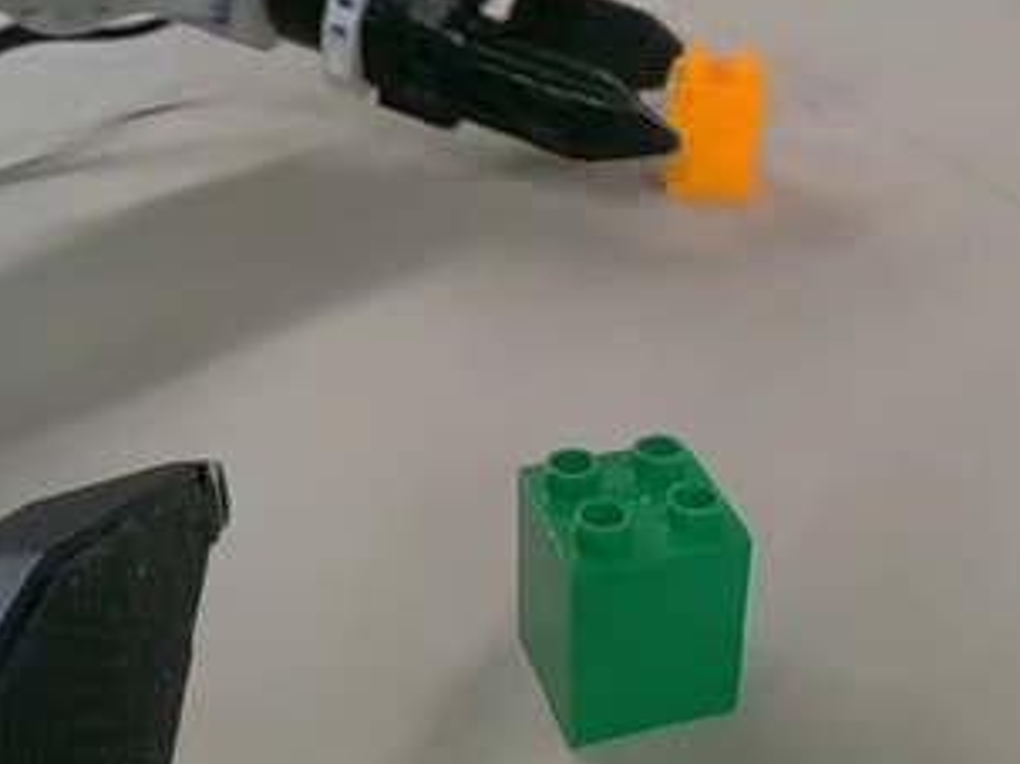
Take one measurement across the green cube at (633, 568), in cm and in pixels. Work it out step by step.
Real size ≈ 4.8 cm
Endpoints: (616, 451), (656, 724)
Size in pixels = √((656 − 616)² + (724 − 451)²) = 276 px
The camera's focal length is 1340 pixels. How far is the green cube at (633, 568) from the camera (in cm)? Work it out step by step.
Distance = focal length × real size / size in pixels = 1340 × 4.8 / 276 = 23.3 cm
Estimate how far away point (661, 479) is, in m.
0.229
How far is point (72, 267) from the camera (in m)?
0.377
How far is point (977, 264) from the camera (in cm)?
40.3
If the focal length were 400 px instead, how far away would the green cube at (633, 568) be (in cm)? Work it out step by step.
Distance = focal length × real size / size in pixels = 400 × 4.8 / 276 = 7.0 cm
